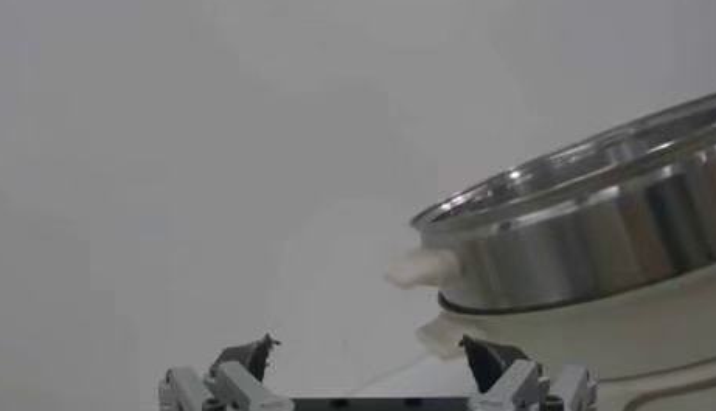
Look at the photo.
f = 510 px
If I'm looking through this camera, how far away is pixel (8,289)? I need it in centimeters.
59.1 cm
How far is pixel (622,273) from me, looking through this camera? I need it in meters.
0.298 m
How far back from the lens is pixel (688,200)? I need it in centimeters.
29.0 cm
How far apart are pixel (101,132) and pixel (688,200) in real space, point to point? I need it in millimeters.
606 mm
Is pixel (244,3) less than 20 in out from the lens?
no
